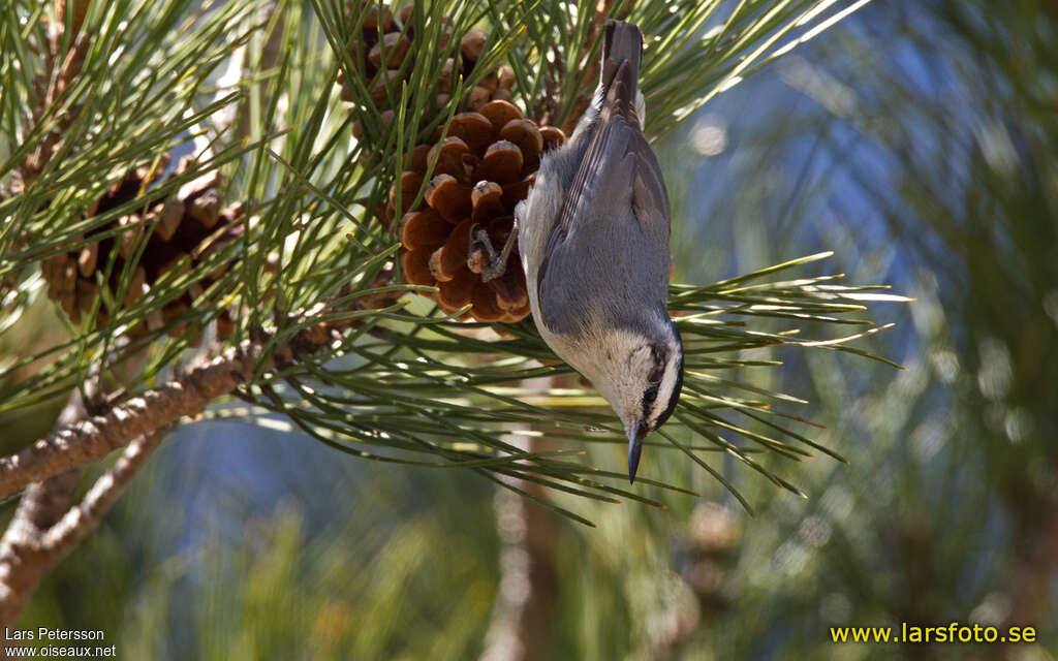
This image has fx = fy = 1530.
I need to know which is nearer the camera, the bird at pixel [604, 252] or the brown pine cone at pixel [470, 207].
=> The brown pine cone
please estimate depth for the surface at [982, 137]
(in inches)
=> 21.9 in
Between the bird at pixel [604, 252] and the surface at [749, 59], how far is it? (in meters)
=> 0.096 m
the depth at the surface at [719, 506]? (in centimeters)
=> 57.0 cm
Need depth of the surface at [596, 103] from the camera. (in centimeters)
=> 39.8 cm
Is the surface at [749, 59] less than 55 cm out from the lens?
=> Yes
